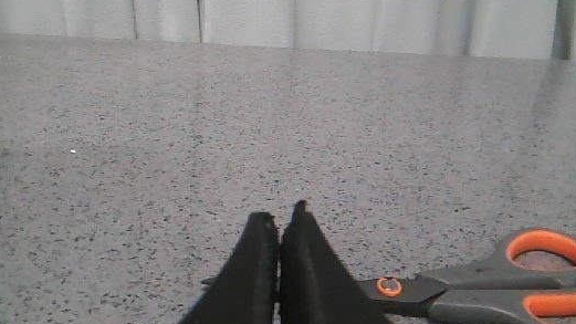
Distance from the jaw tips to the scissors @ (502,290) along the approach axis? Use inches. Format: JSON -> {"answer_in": 3.8}
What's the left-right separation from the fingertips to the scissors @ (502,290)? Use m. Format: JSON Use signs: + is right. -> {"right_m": 0.098}
